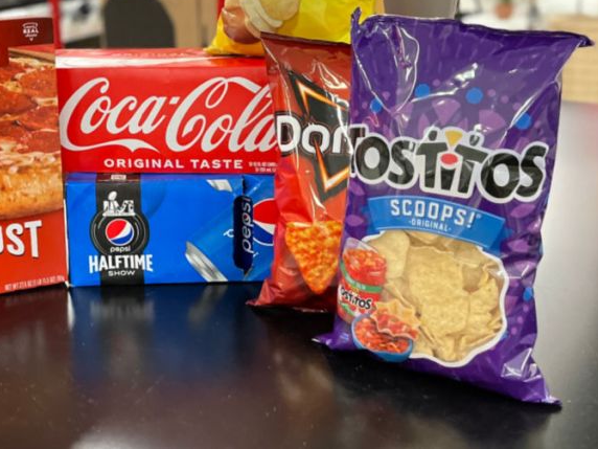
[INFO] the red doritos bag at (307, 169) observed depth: 4 feet
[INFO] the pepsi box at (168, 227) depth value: 5 feet
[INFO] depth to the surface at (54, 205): 5 feet
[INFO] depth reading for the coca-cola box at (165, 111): 5 feet
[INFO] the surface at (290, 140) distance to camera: 4 feet
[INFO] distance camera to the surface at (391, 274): 4 feet
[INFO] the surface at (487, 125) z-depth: 4 feet
